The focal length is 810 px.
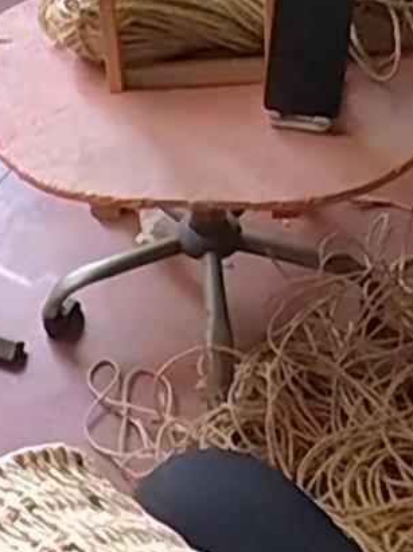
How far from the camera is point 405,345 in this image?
1048 mm

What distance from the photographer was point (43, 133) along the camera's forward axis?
82.1cm

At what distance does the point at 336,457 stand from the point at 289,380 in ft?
0.366

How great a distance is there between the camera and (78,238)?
4.281ft

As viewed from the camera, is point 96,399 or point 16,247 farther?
point 16,247

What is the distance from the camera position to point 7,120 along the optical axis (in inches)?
33.23

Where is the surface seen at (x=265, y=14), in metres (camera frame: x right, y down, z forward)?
(0.061, -0.269, 0.827)

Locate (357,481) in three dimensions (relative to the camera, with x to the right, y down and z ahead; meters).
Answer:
(0.173, 0.235, 0.955)

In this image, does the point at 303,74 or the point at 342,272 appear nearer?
the point at 303,74

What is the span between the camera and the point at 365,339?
107.2cm

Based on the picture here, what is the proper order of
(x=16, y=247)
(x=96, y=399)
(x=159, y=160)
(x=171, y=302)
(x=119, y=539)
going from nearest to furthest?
(x=119, y=539)
(x=159, y=160)
(x=96, y=399)
(x=171, y=302)
(x=16, y=247)

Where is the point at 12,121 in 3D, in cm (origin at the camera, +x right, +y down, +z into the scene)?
(-20.4, -16.2, 84.0)

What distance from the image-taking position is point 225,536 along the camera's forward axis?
48.2 centimetres

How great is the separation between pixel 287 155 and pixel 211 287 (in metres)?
0.331

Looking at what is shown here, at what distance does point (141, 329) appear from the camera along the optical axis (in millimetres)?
1181

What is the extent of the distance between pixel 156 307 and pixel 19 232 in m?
0.291

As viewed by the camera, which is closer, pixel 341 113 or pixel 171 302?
pixel 341 113

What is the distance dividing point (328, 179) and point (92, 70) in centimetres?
29.3

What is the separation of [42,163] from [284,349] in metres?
0.455

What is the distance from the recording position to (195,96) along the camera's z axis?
85.3 centimetres

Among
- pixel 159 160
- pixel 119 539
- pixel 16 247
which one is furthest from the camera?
pixel 16 247

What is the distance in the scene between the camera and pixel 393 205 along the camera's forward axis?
4.269ft

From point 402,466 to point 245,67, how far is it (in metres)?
0.486
